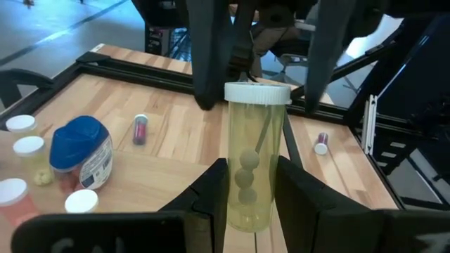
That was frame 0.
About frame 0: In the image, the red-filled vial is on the left.
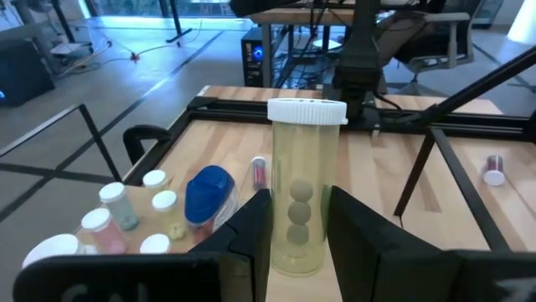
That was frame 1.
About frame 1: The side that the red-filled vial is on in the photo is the right.
